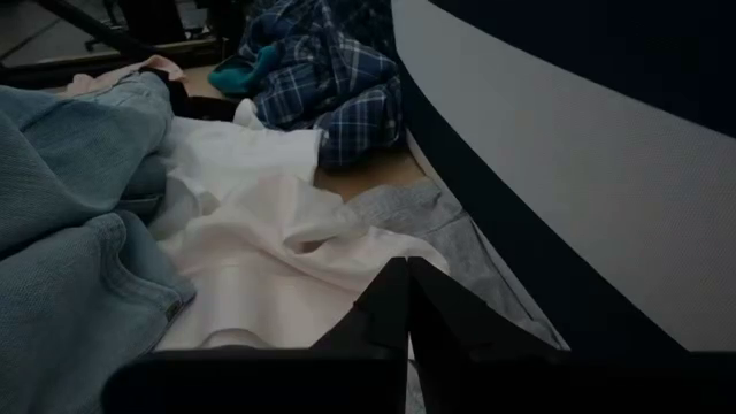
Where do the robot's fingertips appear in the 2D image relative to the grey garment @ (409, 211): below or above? below
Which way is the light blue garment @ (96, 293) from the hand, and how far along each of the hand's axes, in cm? left 15.4 cm, down 5.4 cm and forward 6.9 cm
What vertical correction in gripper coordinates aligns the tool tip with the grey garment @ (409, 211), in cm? down 5.0 cm
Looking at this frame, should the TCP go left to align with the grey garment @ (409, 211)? nope
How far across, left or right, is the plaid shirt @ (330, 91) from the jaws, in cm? left 5.0 cm
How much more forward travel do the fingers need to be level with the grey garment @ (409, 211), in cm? about 17.9 cm
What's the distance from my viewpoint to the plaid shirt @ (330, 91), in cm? about 37.4 cm
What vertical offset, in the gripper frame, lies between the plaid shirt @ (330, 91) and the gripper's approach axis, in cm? up 3.3 cm
